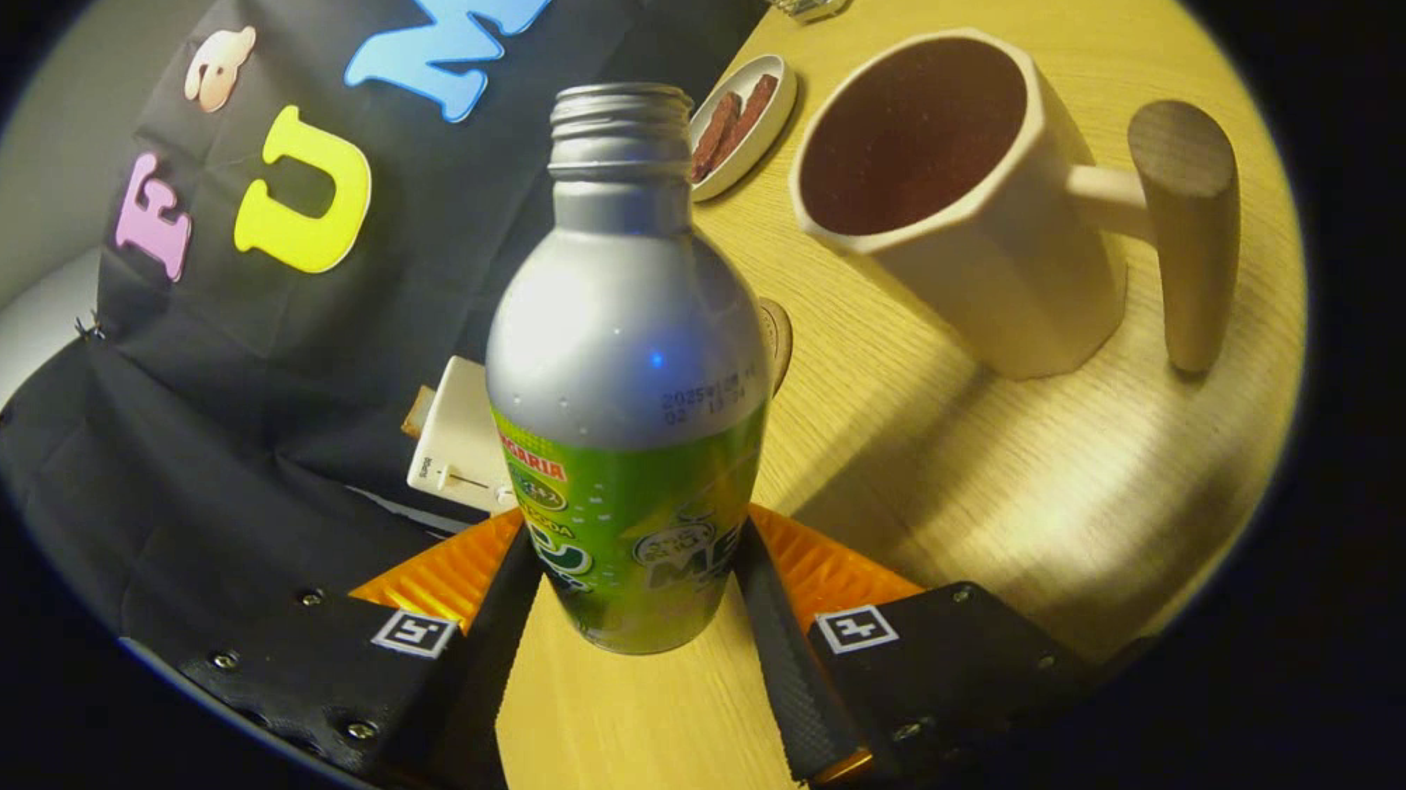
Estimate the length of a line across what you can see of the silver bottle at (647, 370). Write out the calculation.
Real span ≈ 6.0 cm
Edges: (490, 332), (769, 401)
Apparent span = sqrt((769 - 490)^2 + (401 - 332)^2) = 287 px
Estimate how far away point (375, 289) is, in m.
0.74
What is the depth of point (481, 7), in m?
0.58
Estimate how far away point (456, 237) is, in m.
0.73
